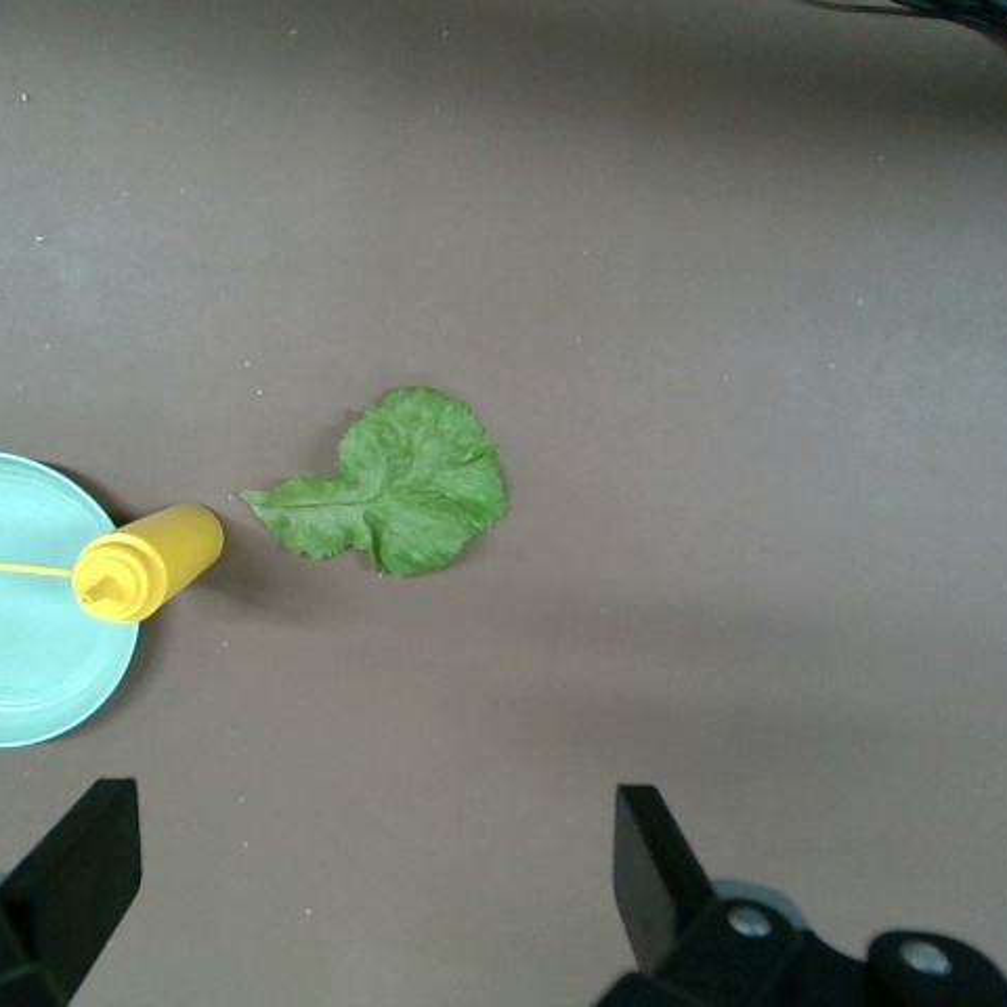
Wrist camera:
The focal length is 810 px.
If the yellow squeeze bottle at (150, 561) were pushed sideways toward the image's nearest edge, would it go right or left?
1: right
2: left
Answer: 2
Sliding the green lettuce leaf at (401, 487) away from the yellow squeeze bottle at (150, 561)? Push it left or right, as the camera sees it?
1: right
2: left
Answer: 1
